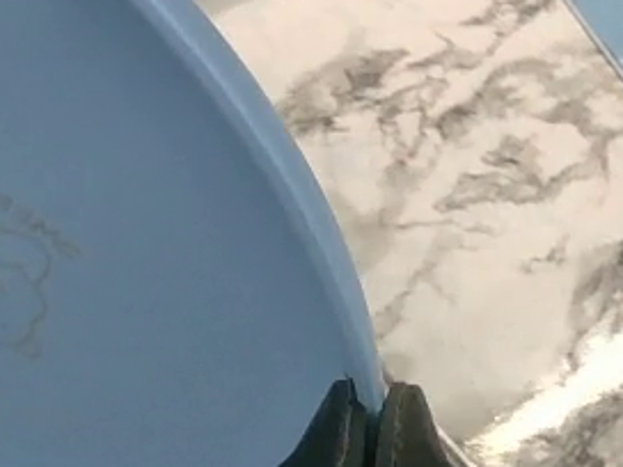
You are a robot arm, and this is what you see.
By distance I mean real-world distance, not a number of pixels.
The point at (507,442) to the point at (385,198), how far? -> Between the point at (507,442) and the point at (385,198), the distance is 0.147 metres.
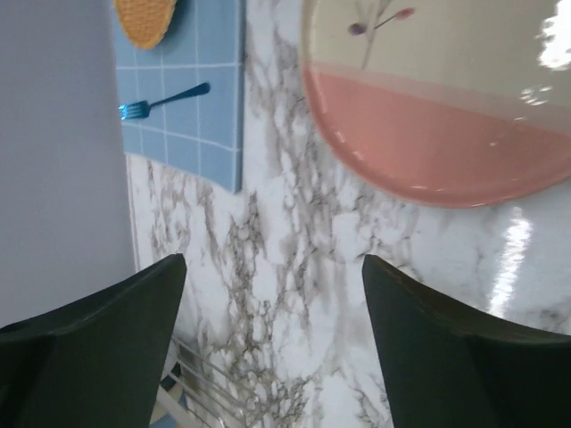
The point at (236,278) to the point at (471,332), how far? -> Between the point at (236,278) and the point at (471,332), the distance is 0.373 metres.
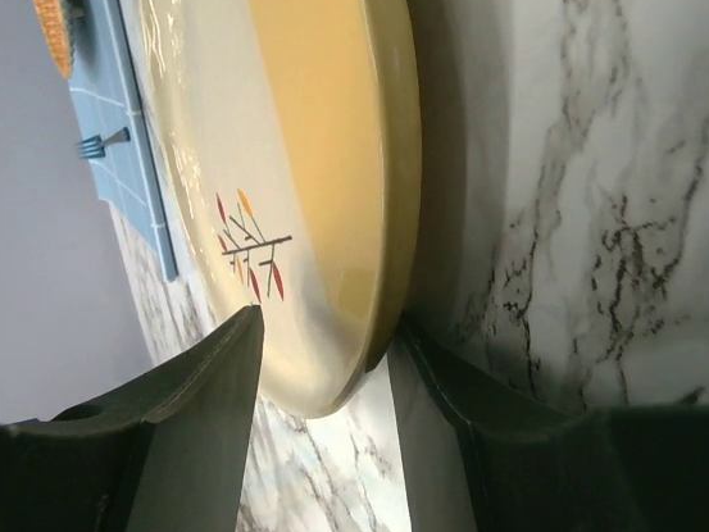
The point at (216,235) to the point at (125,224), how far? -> Between the point at (216,235) and the point at (125,224), the distance is 0.364 metres.
